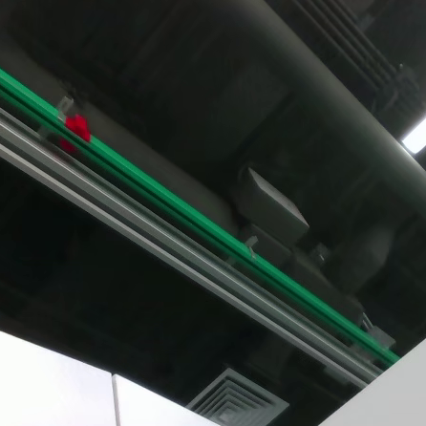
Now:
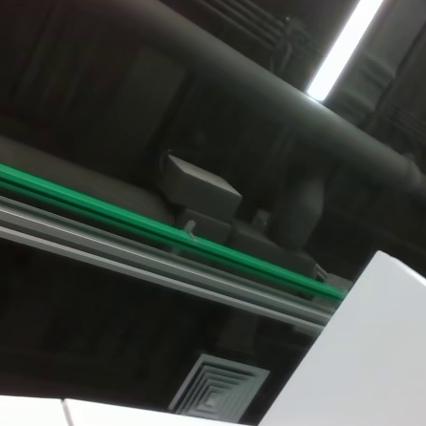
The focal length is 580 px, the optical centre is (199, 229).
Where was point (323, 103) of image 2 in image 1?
[414, 156]
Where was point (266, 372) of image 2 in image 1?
[286, 405]
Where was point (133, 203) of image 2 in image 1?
[203, 205]
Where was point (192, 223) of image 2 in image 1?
[254, 239]
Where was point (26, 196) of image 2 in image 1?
[108, 172]
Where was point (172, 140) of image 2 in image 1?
[255, 155]
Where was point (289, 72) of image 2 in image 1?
[388, 116]
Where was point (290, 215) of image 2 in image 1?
[351, 257]
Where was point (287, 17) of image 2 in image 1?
[400, 64]
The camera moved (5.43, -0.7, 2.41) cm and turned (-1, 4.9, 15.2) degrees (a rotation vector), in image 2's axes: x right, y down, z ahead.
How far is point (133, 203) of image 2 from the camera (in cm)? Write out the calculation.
In image 1: (203, 205)
Lens distortion: small
With the camera's turn undone = (203, 205) rotated by (1, -4.9, -15.2) degrees = (146, 201)
Shift in x = 146 − 133 = 13 px
Pixels from centre = 146 − 199 = -53 px
Depth = (focal length × move right − pixels from centre × move ahead) ÷ shift = (580 × 5.43 − (-53) × 2.41) ÷ 13 = (3149.4 − (-127.73)) ÷ 13 = 3277.13 ÷ 13 = 252.1 cm
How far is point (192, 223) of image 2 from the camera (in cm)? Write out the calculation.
In image 1: (254, 239)
Lens distortion: small
With the camera's turn undone = (254, 239) rotated by (1, -4.9, -15.2) degrees = (204, 221)
Shift in x = 204 − 192 = 12 px
Pixels from centre = 204 − 199 = 5 px
Depth = (focal length × move right − pixels from centre × move ahead) ÷ shift = (580 × 5.43 − 5 × 2.41) ÷ 12 = (3149.4 − 12.05) ÷ 12 = 3137.35 ÷ 12 = 261.4 cm
